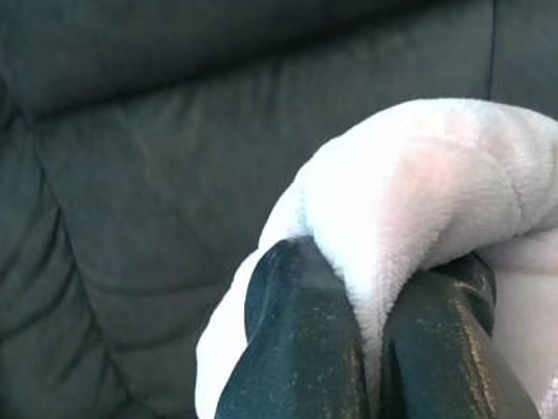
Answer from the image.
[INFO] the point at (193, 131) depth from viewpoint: 50.7 centimetres
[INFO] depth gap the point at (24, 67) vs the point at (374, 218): 43.3 centimetres
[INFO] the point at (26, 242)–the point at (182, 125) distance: 19.9 centimetres
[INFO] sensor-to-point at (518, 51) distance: 45.5 centimetres
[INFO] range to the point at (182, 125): 50.8 centimetres
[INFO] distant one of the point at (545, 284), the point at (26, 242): the point at (26, 242)
